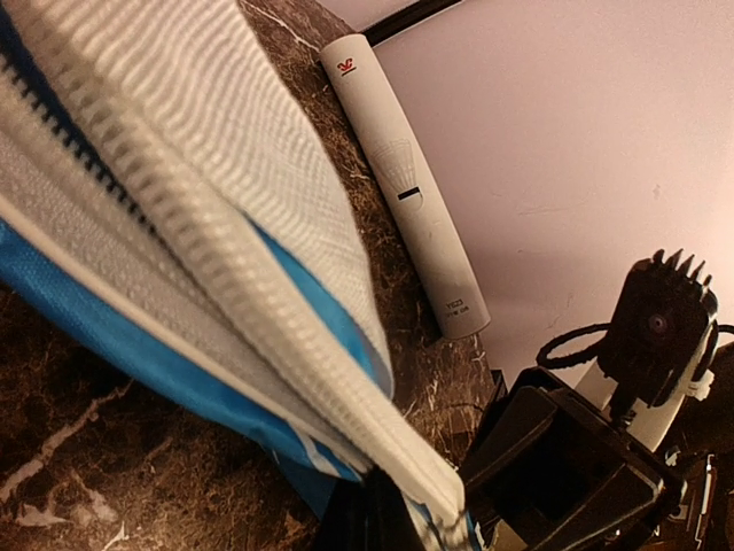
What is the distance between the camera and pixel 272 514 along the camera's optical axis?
0.191 m

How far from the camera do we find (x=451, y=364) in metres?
0.494

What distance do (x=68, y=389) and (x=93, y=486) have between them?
4.1 centimetres

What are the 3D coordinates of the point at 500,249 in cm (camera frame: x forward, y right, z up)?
(68.9, 26.3, 5.0)

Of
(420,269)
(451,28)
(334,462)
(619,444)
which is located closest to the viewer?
(334,462)

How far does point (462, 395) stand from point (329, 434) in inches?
17.90

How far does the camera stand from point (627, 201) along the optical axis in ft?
1.865

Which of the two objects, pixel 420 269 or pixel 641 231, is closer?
pixel 420 269

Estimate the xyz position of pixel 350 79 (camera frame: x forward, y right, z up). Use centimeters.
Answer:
(42.5, -0.8, 23.2)

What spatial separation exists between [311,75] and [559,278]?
53.1cm

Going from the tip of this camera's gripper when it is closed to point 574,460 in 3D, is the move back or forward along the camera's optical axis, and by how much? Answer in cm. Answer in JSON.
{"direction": "forward", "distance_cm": 4.6}

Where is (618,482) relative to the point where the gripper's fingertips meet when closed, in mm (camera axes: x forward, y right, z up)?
(20, 97, -24)

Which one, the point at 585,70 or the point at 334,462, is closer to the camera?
the point at 334,462

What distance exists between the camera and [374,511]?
2.81 inches

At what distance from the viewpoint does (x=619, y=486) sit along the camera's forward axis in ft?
0.364

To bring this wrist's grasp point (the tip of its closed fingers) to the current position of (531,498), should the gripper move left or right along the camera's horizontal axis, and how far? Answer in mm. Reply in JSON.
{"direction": "right", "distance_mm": 78}

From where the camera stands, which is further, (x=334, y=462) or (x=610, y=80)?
(x=610, y=80)

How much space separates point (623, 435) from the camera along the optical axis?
13.9 cm

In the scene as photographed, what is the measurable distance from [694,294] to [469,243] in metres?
0.627

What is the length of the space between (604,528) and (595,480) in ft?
0.103

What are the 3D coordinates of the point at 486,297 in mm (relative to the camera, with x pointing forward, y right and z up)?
(711, 243, -39)

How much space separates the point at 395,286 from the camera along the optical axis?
0.420 meters

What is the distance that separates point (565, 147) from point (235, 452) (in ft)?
2.249

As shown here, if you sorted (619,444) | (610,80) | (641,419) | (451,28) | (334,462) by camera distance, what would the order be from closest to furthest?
1. (334,462)
2. (619,444)
3. (641,419)
4. (610,80)
5. (451,28)

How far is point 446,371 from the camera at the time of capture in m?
0.472

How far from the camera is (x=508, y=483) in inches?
6.19

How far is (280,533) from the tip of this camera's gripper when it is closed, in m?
0.141
